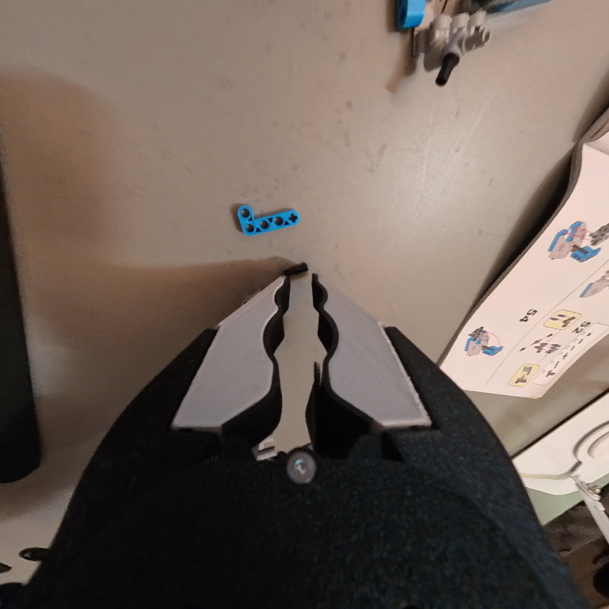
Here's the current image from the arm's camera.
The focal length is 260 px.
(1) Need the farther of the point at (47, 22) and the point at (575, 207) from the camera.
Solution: point at (575, 207)
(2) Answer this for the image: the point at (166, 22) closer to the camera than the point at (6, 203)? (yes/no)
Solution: Yes.
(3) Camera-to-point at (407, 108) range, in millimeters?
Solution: 126
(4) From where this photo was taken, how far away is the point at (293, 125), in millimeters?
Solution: 125
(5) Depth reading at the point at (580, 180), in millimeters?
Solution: 139
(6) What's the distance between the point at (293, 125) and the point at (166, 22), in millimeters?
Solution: 61
